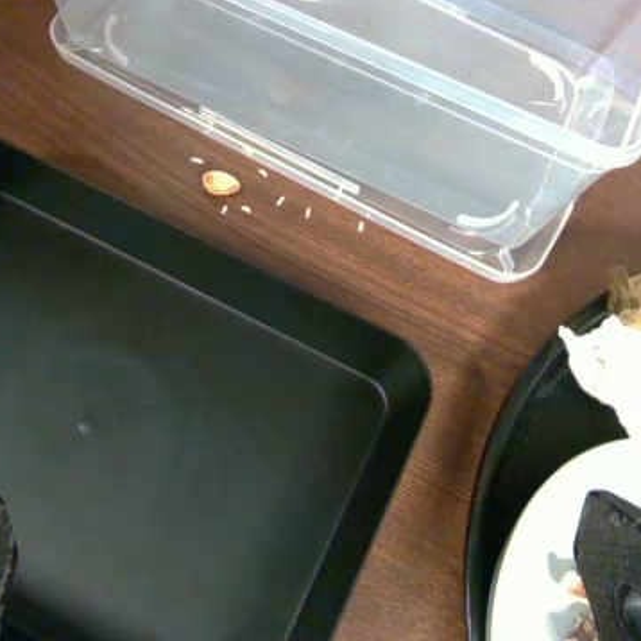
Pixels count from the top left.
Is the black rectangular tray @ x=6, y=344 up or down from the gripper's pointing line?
down
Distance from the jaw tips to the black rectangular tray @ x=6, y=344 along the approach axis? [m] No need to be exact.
0.18 m
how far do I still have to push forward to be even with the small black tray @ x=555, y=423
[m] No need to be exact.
0.17 m
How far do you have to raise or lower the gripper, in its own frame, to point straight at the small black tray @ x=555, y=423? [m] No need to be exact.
0.10 m down
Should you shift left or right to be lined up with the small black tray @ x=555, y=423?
right
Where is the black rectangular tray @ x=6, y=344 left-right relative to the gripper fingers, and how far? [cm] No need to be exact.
14 cm left
